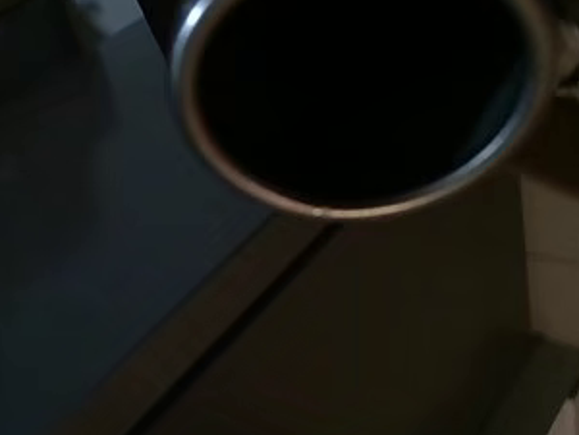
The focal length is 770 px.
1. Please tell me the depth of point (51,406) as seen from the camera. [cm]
48
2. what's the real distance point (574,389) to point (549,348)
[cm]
6
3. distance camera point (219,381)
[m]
0.56
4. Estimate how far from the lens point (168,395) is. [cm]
54
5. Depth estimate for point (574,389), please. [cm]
98
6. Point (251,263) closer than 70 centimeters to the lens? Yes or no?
yes
